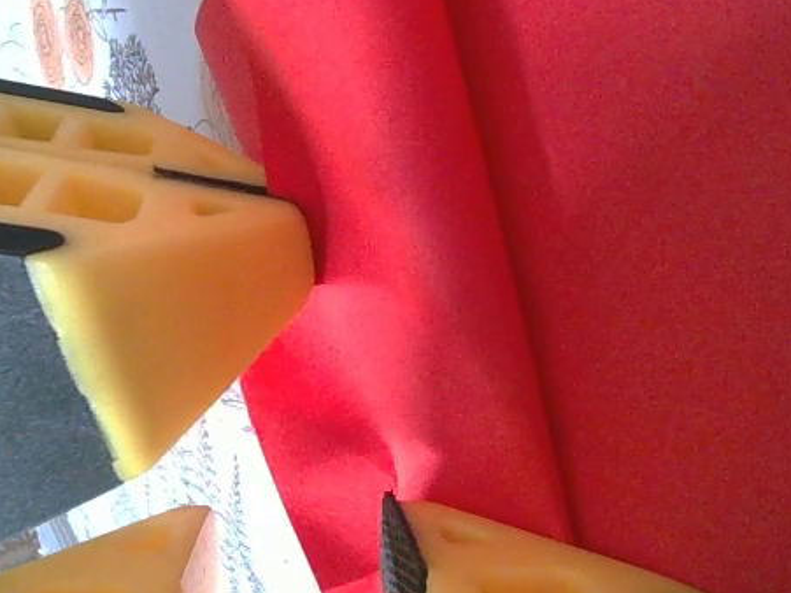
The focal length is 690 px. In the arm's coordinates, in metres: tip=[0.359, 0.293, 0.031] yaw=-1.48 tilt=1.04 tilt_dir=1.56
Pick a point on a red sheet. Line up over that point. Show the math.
Red sheet: at (551, 81)
Going straight down, the gripper lands at: (375, 504)
Gap right in the image ≈ 0.018 m
Gap up in the image ≈ 0.060 m
Image right, in the arm's axes = (cos(yaw), sin(yaw)) = (cos(-1.48), sin(-1.48)) = (0.091, -0.996)
Image up, in the arm's axes = (-sin(yaw), cos(yaw)) = (0.996, 0.091)
Move = gap right × image right + gap up × image up = 0.018 × (0.091, -0.996) + 0.060 × (0.996, 0.091) = (0.061, -0.012) m
New position = tip + move = (0.359, 0.293) + (0.061, -0.012) = (0.420, 0.281) m
Length of the move = √(0.061² + (-0.012)²) = 0.062 m
Lined up before moving (within 0.02 m)? 0.062 ≥ 0.02, so no
